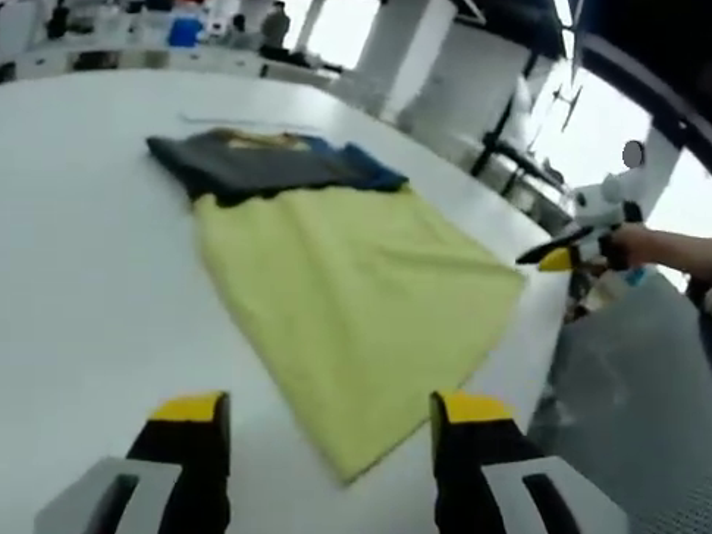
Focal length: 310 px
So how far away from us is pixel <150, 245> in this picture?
7.7 in.
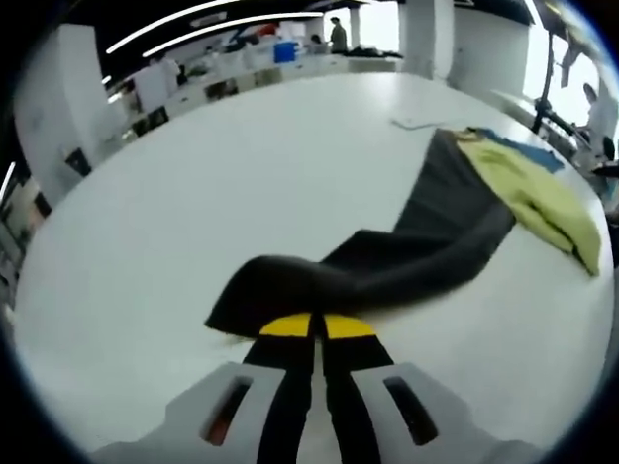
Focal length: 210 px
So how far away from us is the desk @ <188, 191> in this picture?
9.8 in.
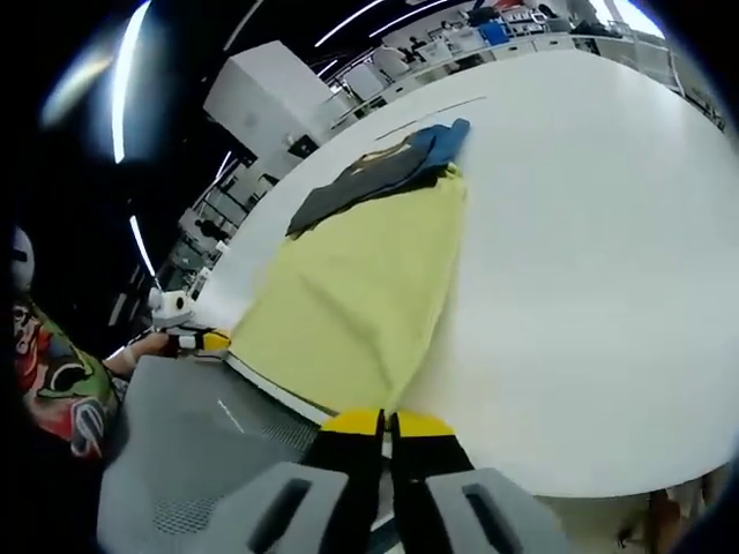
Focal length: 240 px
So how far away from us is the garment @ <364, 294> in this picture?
7.5 in.
